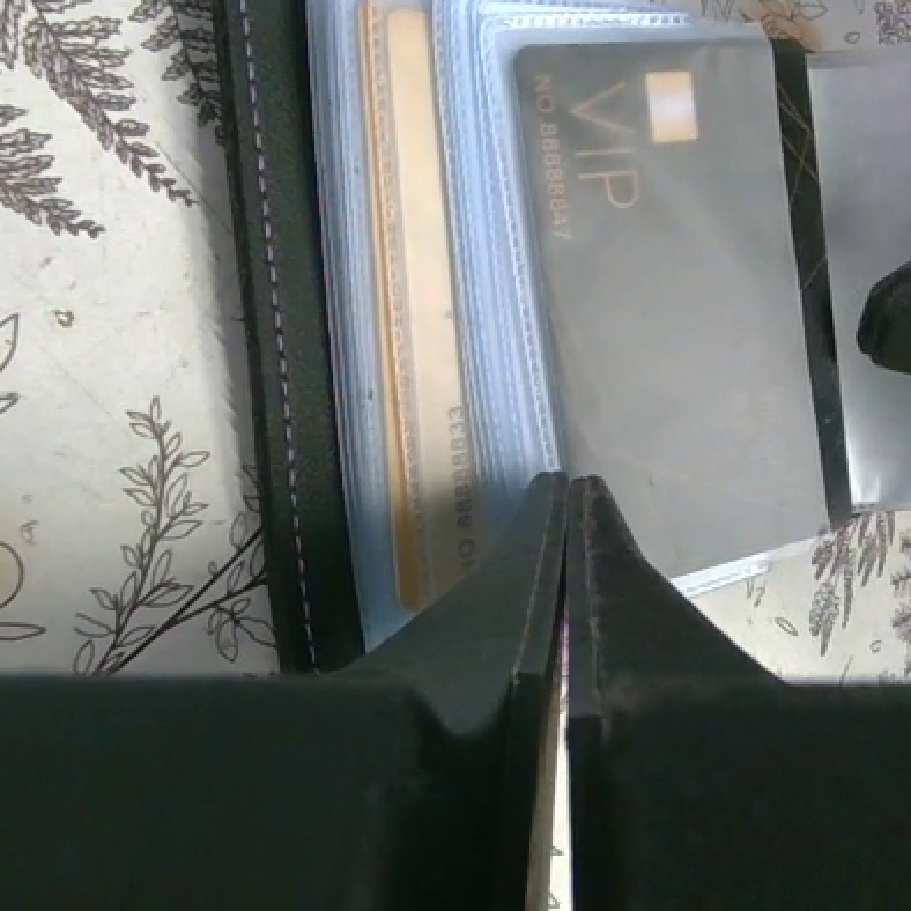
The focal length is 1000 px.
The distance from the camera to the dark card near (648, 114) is 155 mm.
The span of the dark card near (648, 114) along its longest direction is 84 mm.
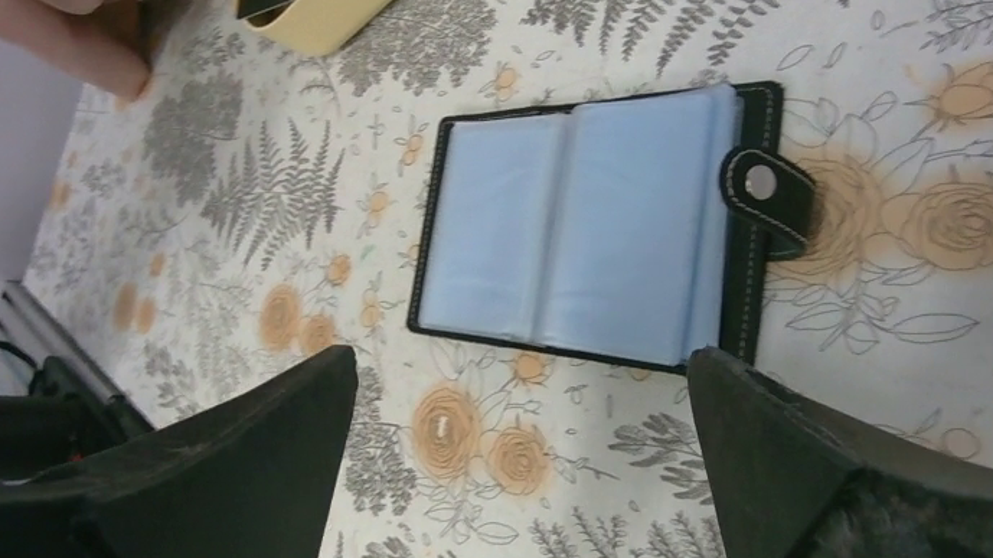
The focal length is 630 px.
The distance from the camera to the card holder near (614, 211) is 231 mm.
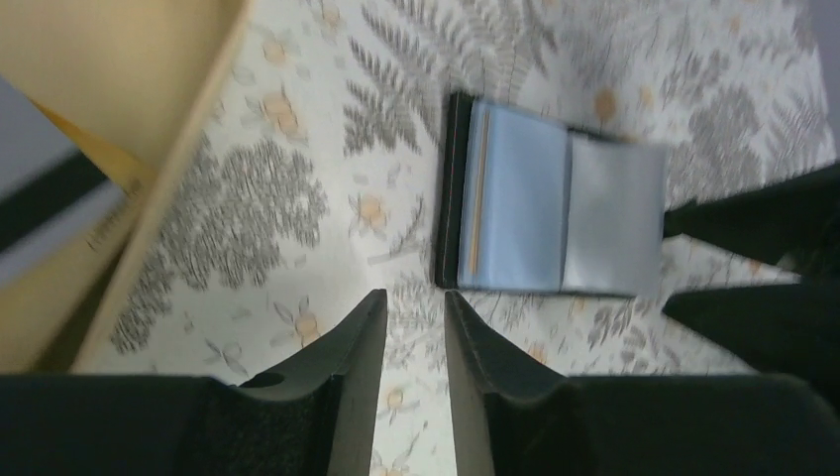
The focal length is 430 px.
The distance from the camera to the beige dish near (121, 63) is 153 mm.
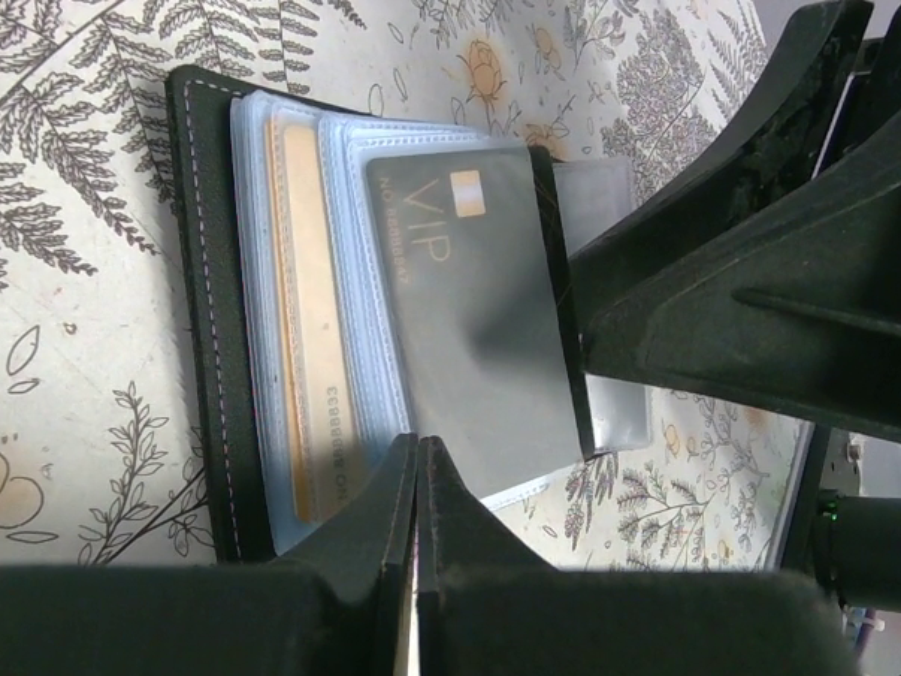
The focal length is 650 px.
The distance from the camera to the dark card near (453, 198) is 152 mm.
